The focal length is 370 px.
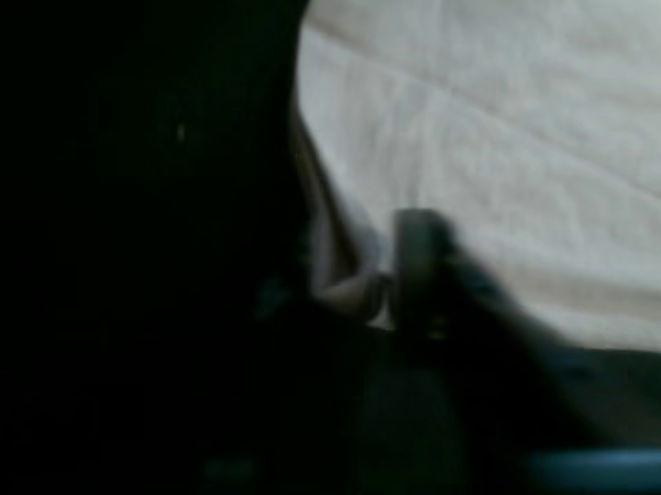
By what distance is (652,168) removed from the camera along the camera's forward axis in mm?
191

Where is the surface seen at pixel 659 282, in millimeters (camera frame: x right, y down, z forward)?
(156, 17, 160)

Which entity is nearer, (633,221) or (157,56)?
(157,56)

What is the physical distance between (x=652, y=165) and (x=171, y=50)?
23.9cm

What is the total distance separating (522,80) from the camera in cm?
16.7

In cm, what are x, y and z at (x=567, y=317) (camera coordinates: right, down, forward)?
(9.8, 2.9, 14.4)

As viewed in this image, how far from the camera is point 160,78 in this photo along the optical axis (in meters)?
0.104

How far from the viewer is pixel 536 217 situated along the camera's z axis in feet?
0.463

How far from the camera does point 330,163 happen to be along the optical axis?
11.7 centimetres

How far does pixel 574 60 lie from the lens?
17.7 centimetres

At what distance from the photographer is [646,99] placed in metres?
0.192

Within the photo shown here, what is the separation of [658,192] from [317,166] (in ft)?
0.669

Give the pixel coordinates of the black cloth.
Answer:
[109,240]

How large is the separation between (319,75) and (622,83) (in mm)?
180

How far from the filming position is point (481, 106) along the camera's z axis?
14.0cm

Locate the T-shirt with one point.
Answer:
[542,172]

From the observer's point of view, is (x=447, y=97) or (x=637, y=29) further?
(x=637, y=29)

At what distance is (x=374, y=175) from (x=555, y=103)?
0.117 m
